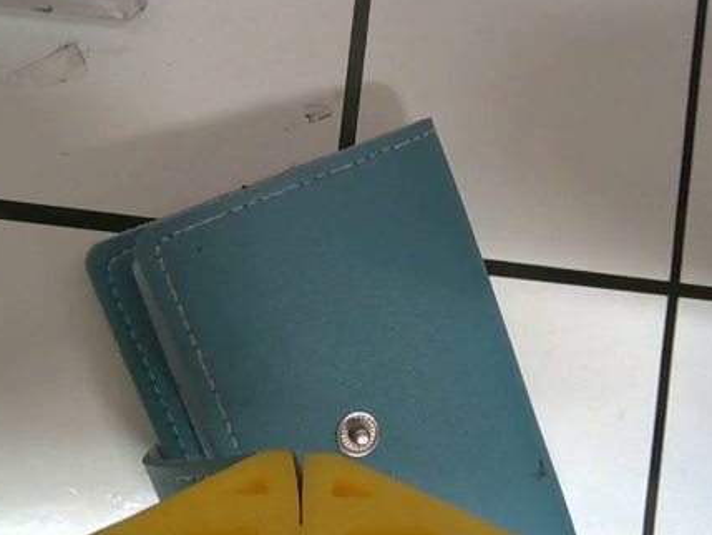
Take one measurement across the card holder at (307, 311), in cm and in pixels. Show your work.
Physical span ≈ 8.0 cm
Opposite edges: (145, 463), (509, 339)
Span in the image = sqrt((509 - 145)^2 + (463 - 339)^2) = 385 px
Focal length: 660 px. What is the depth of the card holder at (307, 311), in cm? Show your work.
Depth = focal length * physical span / span in the image = 660 * 8.0 / 385 = 13.7 cm
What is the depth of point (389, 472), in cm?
13.1
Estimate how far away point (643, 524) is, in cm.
17.6
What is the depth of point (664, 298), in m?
0.177
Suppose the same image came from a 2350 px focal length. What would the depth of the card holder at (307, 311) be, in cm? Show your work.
Depth = focal length * physical span / span in the image = 2350 * 8.0 / 385 = 48.8 cm
